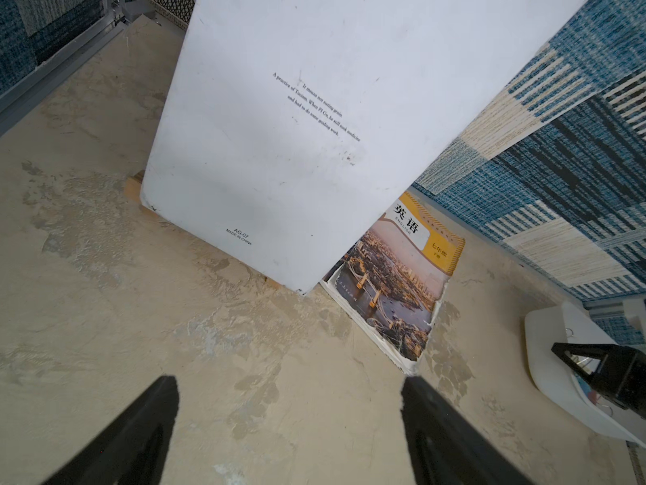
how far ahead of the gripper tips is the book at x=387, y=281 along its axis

The book at x=387, y=281: 0.257 metres.

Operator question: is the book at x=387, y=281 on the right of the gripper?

Yes.

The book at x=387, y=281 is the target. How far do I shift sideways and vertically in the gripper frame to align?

You'd move 0.137 metres right and 0.142 metres down.

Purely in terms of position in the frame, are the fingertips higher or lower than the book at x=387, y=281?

In the frame, the fingertips appear lower than the book at x=387, y=281.

